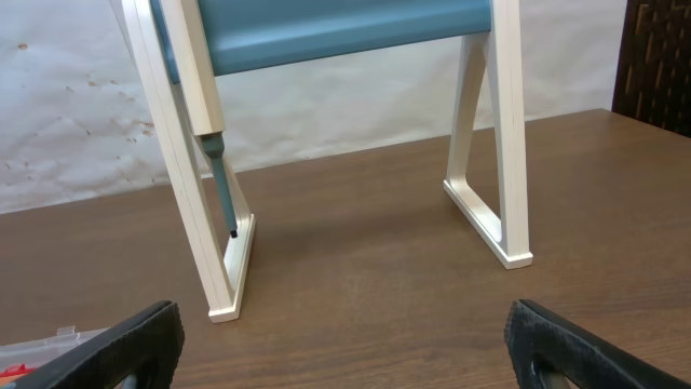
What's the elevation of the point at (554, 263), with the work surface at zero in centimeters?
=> 0.0 cm.
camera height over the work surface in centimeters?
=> 25.3 cm.
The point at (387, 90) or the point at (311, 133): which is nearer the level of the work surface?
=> The point at (311, 133).
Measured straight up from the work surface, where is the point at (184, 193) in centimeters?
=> 12.4 cm.
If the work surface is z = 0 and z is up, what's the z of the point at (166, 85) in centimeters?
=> 20.9 cm.
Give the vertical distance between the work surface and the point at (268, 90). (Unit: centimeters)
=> 12.8 cm.
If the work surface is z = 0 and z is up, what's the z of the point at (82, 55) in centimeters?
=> 22.4 cm.
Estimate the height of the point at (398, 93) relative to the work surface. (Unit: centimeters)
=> 8.8 cm.
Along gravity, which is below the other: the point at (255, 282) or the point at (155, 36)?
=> The point at (255, 282).
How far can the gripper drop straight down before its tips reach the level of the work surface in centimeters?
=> 17.4 cm.
